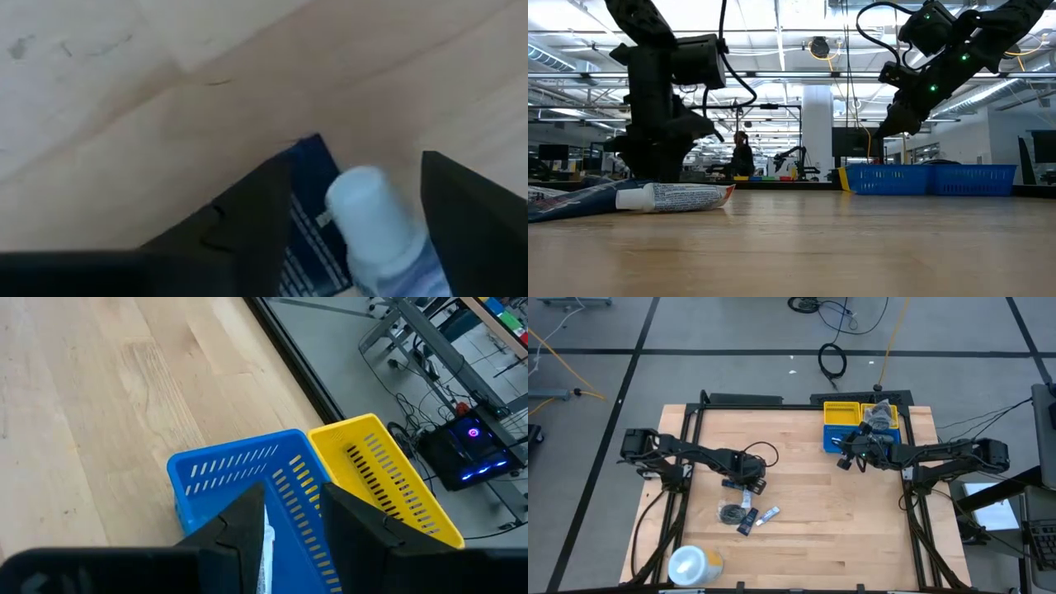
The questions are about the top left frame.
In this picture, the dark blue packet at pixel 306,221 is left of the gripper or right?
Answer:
Left.
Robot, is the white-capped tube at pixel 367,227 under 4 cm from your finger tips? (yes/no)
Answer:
Yes.
